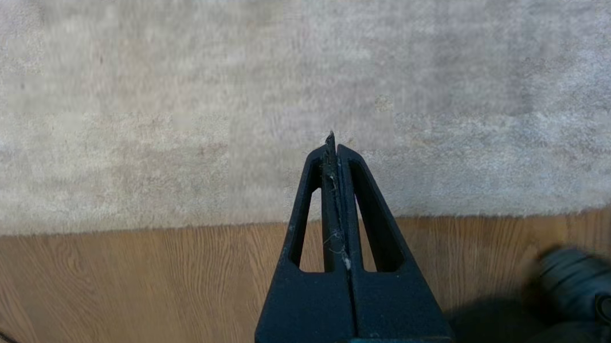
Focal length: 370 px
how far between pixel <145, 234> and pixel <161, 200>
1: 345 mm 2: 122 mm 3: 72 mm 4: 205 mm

3: 72 mm

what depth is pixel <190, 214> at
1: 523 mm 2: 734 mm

1: 523 mm

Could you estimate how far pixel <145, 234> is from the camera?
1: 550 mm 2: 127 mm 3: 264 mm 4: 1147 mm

1: 550 mm

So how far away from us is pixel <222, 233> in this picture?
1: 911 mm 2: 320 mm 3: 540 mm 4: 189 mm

3: 540 mm

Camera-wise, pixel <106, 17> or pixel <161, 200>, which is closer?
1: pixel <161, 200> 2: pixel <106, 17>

2: pixel <106, 17>

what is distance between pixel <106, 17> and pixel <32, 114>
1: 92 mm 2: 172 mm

2: 172 mm

